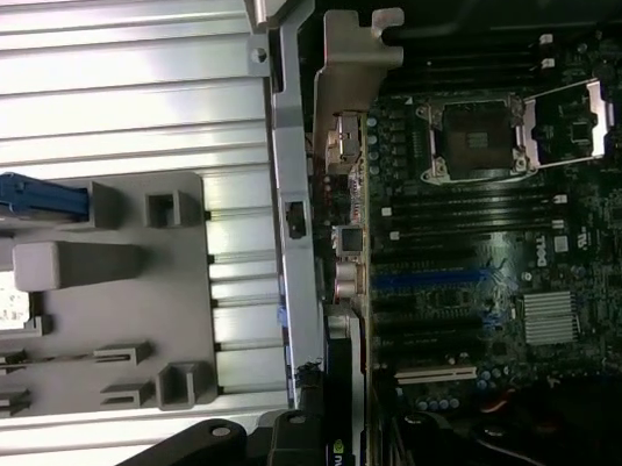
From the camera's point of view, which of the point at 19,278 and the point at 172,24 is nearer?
the point at 19,278

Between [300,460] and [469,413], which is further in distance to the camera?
[469,413]

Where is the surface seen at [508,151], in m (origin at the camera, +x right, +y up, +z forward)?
(0.170, 0.070, 0.391)

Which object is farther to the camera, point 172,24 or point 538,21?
point 172,24

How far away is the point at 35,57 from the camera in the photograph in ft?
1.389

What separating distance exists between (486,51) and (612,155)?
142mm

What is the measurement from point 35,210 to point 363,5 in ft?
0.894

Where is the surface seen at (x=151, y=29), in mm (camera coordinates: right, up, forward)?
(-144, 183, 420)

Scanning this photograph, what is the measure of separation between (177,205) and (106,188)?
0.074 metres

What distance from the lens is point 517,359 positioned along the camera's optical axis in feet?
1.273

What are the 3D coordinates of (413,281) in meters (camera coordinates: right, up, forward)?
(0.088, -0.042, 0.390)

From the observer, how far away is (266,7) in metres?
0.252

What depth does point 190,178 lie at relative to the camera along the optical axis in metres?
0.412

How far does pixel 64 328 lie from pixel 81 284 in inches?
5.38

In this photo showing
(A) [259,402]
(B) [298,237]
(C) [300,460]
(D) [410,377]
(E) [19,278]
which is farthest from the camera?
(A) [259,402]

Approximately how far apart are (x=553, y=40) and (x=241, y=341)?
375mm

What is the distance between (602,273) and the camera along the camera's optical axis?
389 millimetres

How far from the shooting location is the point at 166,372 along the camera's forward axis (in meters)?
0.381

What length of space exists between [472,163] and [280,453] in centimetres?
35.1

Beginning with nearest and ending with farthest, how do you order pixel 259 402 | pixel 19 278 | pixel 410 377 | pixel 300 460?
pixel 300 460
pixel 19 278
pixel 410 377
pixel 259 402

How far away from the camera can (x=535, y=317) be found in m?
0.384

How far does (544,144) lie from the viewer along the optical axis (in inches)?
15.50

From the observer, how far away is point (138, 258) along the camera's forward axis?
0.410 metres
